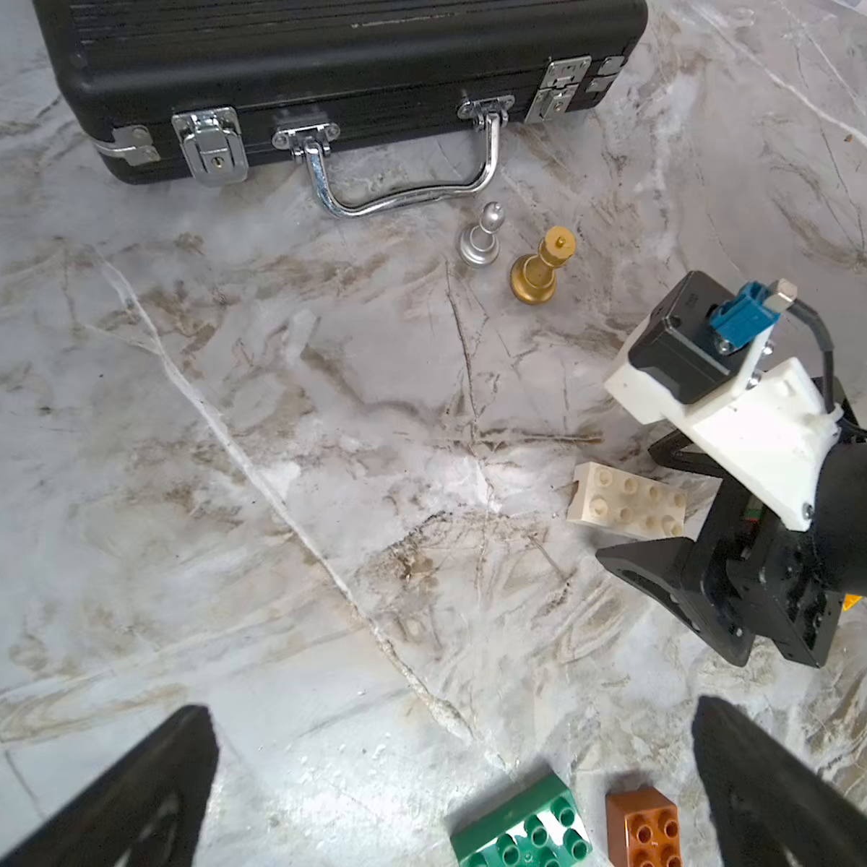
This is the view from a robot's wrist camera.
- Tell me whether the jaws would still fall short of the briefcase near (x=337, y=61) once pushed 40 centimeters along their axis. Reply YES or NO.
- NO
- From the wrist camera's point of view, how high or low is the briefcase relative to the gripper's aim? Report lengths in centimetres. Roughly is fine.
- I'd say 14 centimeters up.
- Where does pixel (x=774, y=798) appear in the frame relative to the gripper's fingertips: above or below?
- In the frame, pixel (x=774, y=798) is below the gripper's fingertips.
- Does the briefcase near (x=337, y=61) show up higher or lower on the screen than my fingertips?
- In the frame, the briefcase near (x=337, y=61) appears higher than the fingertips.
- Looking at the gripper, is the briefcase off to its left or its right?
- The briefcase? left.
